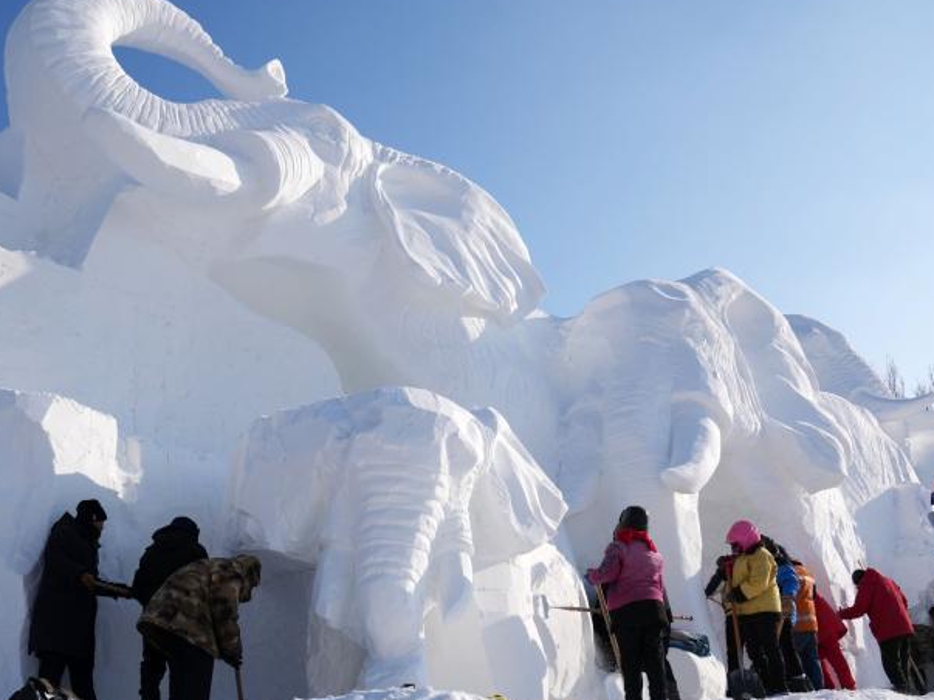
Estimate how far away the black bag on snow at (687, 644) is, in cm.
796.1
